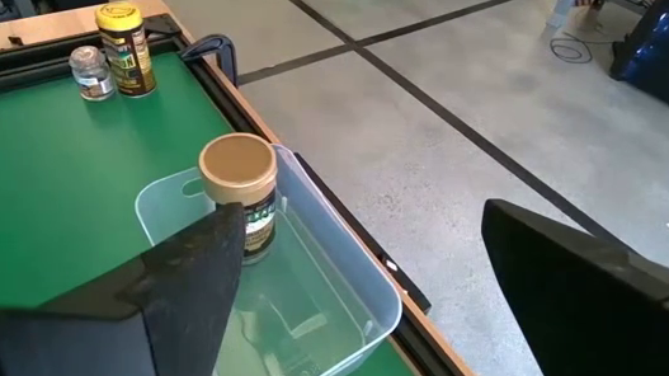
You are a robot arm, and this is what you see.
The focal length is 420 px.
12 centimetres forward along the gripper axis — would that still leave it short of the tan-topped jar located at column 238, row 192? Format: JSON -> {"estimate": true}
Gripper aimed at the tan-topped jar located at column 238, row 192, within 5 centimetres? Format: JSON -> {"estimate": false}
